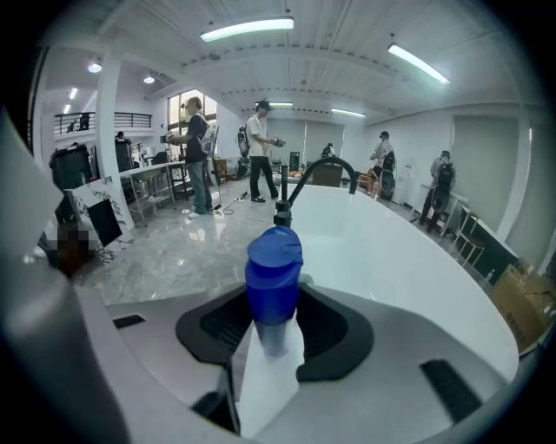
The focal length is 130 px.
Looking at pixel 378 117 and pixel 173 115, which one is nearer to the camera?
pixel 378 117

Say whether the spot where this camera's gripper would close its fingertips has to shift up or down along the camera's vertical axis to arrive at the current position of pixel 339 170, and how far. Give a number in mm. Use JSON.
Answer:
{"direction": "up", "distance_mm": 838}

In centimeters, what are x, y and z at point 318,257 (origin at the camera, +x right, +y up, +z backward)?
(35.0, -34.4, -108.9)

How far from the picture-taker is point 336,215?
121.1cm

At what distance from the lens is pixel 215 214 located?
189.6 centimetres

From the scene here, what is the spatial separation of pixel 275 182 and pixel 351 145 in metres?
3.78

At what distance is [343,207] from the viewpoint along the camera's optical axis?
117.0 cm

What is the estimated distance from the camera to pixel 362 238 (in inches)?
37.42

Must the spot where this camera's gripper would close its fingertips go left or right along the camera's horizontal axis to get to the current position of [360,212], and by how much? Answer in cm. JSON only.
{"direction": "right", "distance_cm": 70.8}

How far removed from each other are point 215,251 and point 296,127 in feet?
18.16

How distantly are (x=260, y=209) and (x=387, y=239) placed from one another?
1813 millimetres

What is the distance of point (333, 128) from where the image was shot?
4.51 m

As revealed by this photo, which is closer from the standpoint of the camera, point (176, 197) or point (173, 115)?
point (176, 197)

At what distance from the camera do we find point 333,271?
3.126 feet

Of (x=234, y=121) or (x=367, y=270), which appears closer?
(x=367, y=270)

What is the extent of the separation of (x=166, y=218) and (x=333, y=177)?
2770 millimetres

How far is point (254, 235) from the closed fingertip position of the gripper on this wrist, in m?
1.38

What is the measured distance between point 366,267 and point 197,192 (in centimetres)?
220.4

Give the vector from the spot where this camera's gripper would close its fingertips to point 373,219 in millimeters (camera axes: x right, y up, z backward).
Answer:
(714, 45, -745)

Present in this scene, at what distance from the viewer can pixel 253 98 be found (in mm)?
3484

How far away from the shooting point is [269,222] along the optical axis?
1.76m

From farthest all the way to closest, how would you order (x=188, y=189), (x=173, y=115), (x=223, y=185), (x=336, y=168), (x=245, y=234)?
(x=173, y=115), (x=223, y=185), (x=188, y=189), (x=336, y=168), (x=245, y=234)

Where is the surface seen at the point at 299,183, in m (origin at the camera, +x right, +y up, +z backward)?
(0.081, 0.137, -0.490)

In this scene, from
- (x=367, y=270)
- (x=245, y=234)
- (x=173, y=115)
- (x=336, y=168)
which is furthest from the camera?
(x=173, y=115)

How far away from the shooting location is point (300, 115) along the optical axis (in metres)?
4.43

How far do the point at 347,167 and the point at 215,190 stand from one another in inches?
132.21

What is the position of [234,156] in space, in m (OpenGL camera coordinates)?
(-1.997, 2.876, -5.527)
